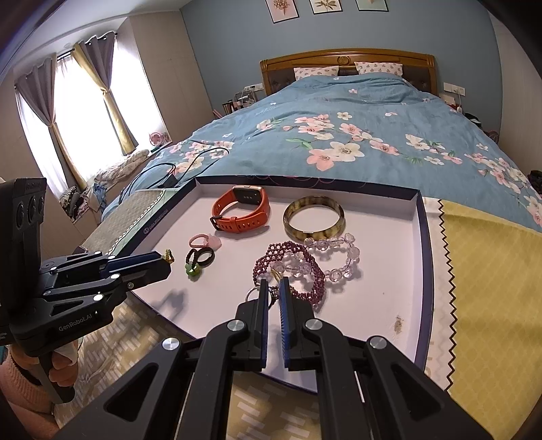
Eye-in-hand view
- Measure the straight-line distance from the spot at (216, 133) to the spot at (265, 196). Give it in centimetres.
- About 98.2 centimetres.
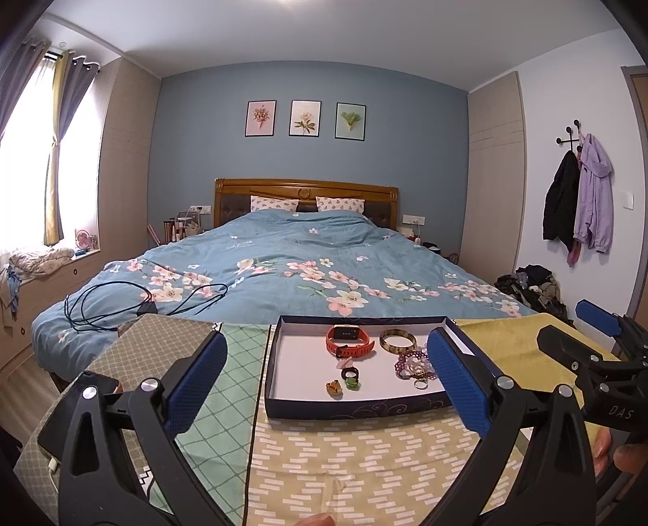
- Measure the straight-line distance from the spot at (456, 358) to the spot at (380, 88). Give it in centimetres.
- About 281.1 centimetres.
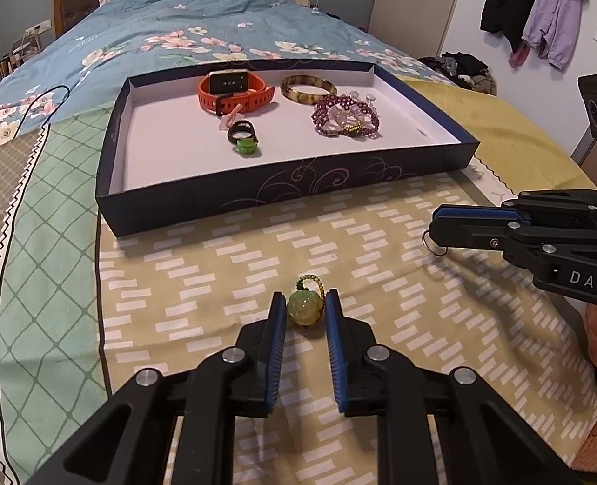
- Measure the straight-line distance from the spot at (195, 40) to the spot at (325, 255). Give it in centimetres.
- About 74.6 centimetres.
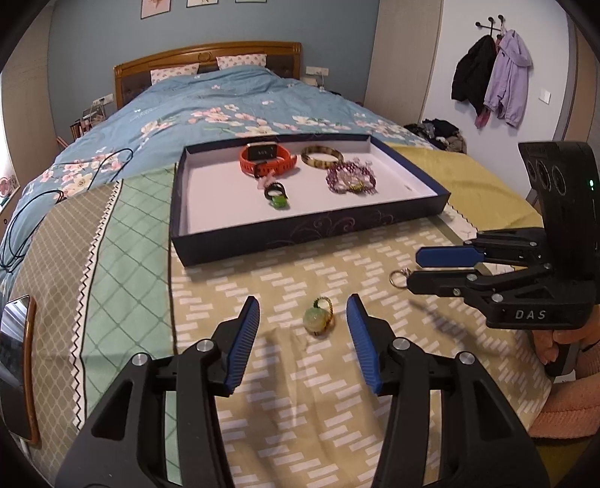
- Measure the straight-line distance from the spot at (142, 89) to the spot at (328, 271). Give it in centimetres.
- About 230.4 centimetres.
